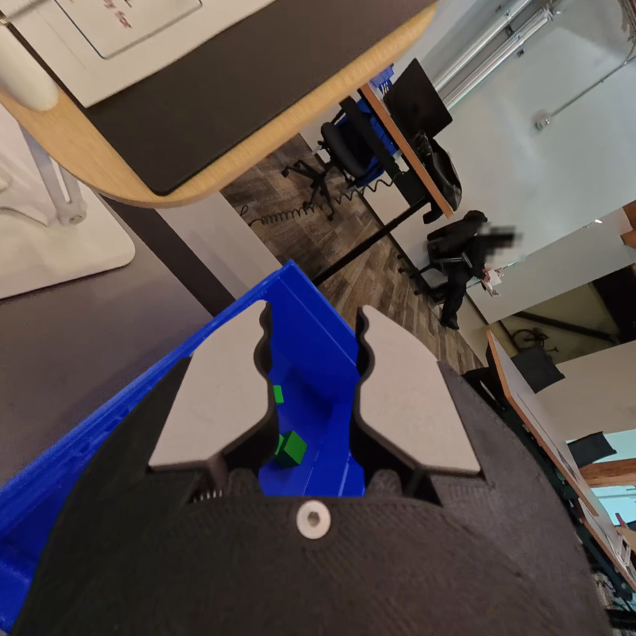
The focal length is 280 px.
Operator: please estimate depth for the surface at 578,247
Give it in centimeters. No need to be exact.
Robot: ~479 centimeters
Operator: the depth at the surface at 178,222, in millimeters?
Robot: ~360 millimeters
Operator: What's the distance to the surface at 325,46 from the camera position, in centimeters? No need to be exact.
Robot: ~15 centimeters
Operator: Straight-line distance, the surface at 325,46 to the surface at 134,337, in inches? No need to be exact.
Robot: ~10 inches
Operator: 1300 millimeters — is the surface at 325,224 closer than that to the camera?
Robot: nope
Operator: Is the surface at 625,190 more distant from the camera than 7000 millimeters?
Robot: nope
